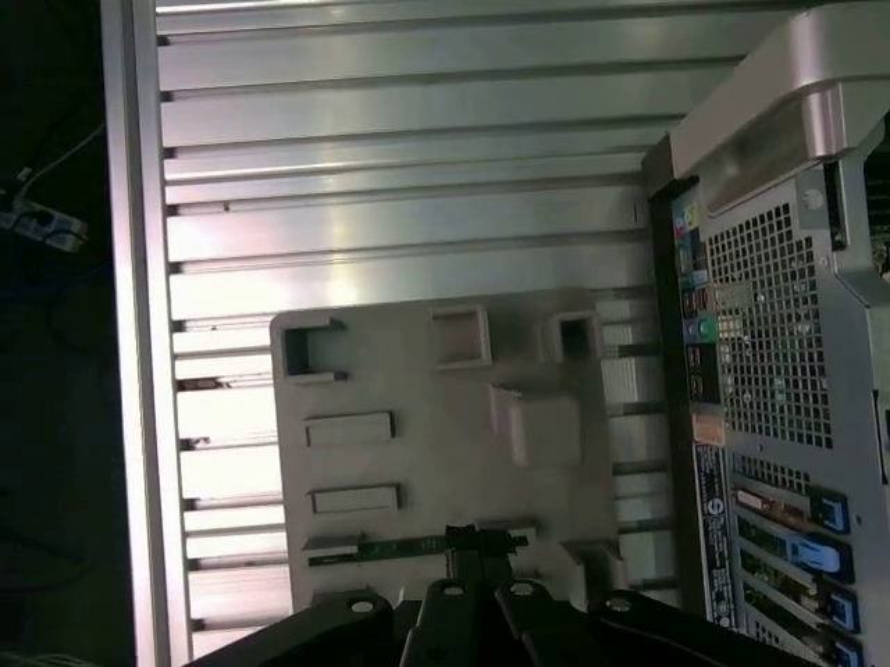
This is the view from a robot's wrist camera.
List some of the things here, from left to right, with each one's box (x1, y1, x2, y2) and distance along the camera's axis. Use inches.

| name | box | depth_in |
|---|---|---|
| white power strip | [0, 201, 88, 253] | 46.2 |
| gray plastic tray | [271, 290, 616, 609] | 14.2 |
| silver computer case | [647, 3, 890, 666] | 9.8 |

